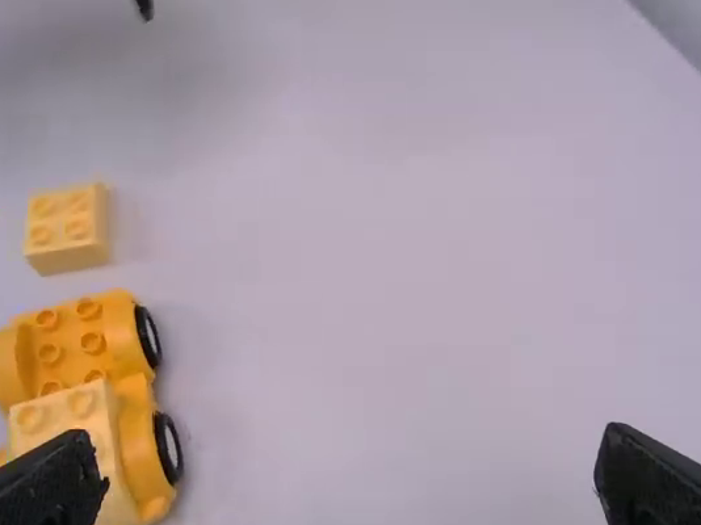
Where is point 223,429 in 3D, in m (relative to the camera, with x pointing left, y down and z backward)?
(0.052, 0.069, -0.211)

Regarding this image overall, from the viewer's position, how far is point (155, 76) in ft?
1.055

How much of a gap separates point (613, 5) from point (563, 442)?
1.120ft

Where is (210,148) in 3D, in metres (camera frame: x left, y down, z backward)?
(0.079, -0.064, -0.292)

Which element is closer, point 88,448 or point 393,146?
point 88,448

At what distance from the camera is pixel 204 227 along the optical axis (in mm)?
263

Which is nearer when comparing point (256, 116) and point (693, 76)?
point (256, 116)

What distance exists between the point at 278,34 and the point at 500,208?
0.194 meters

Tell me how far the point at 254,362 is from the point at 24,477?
154mm

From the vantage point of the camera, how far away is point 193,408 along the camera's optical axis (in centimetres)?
21.5

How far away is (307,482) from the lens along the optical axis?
202 millimetres

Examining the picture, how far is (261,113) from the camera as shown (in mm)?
309

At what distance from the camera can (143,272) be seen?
0.812 feet

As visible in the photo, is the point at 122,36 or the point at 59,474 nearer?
the point at 59,474

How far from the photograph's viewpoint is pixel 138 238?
0.846ft

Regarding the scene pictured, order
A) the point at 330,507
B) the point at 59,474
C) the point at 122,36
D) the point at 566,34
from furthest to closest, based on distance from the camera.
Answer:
1. the point at 566,34
2. the point at 122,36
3. the point at 330,507
4. the point at 59,474

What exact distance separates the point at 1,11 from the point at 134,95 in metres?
0.133

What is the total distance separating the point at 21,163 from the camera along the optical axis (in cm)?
27.9

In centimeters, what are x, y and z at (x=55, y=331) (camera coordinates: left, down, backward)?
(12.0, 2.8, -20.6)

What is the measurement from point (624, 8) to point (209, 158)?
33.4 cm

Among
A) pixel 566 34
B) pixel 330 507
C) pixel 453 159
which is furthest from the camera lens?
pixel 566 34

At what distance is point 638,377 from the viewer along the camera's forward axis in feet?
0.765

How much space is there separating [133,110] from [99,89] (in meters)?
0.030
